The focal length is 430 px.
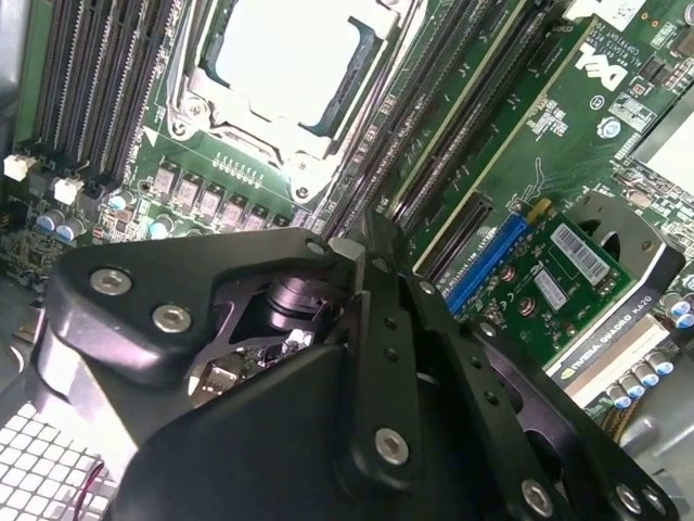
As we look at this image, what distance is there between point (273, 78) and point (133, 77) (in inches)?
2.22

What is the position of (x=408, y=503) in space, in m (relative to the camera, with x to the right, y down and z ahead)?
(0.009, 0.036, 0.063)

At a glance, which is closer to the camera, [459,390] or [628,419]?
[459,390]

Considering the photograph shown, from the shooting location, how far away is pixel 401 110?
0.165 metres

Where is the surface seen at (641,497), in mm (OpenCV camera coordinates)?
(57, 47, 82)

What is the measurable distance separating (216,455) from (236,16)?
0.144m

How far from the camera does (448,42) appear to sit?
153mm

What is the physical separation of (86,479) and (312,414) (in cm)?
14.5

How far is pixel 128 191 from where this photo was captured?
18.8 cm

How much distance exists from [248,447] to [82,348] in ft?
0.103

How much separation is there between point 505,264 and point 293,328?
10.4 centimetres

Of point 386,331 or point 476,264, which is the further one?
point 476,264

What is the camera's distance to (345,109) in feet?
0.536

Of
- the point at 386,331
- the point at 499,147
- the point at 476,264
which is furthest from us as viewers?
the point at 476,264

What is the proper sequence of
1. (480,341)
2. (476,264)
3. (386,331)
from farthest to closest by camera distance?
(476,264), (480,341), (386,331)

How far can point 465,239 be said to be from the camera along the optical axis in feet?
0.616

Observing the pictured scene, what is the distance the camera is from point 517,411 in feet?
0.354

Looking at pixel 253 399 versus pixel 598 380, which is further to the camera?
pixel 598 380

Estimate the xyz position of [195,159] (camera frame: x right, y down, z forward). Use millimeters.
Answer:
(-63, -41, 180)

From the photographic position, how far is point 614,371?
204 millimetres

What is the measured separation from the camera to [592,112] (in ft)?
0.535

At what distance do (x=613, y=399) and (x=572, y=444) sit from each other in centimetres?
16.2

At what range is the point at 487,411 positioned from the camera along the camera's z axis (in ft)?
0.269
